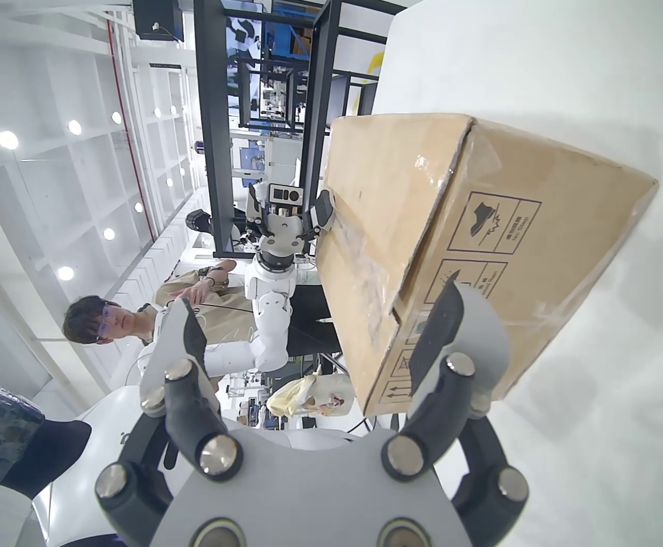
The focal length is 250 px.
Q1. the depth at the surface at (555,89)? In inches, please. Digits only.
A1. 8.2

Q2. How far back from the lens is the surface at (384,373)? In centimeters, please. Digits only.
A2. 20.3

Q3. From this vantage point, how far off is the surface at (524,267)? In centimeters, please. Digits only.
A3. 16.3

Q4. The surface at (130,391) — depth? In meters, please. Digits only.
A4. 0.503

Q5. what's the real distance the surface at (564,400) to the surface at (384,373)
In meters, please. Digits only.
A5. 0.170

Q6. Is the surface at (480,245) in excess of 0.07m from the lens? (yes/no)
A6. Yes

